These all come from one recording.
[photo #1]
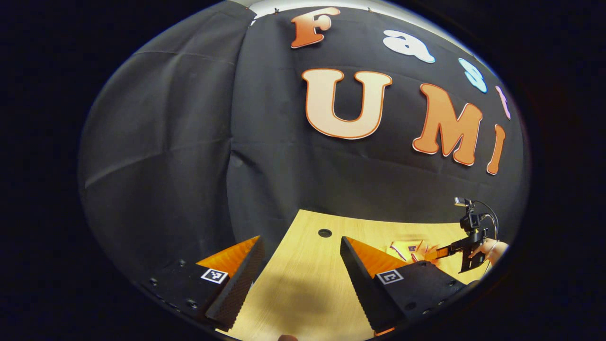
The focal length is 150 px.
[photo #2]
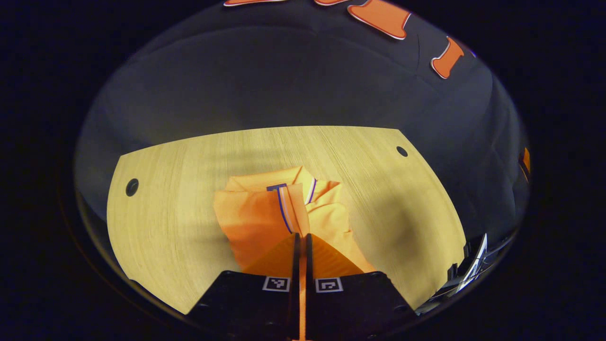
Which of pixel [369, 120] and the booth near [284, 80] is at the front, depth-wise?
That's the booth near [284, 80].

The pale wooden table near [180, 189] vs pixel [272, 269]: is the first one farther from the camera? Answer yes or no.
yes

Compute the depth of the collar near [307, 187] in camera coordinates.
29.8 cm.

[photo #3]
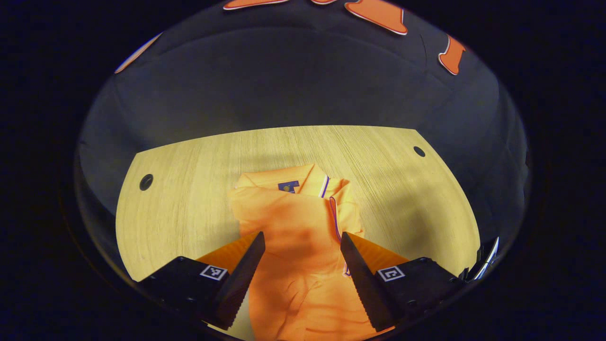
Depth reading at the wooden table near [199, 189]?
Around 27.0 cm.

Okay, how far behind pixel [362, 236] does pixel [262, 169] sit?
Depth difference is 8.9 cm.

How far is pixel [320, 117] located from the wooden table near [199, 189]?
Best guess: 37.2 cm.

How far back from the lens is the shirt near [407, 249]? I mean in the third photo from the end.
40.7 cm.

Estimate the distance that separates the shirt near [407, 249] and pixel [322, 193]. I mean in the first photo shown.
Close to 45.9 cm.

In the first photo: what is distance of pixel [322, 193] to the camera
Maybe 65.4 cm.

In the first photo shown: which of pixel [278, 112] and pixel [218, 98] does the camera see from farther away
Pixel [278, 112] is more distant.

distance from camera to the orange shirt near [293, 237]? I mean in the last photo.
Roughly 22.7 cm from the viewpoint.

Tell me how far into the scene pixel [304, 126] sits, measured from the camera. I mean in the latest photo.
Depth: 43.0 cm.

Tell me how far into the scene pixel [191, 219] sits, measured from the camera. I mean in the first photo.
I'd estimate 42.5 cm.

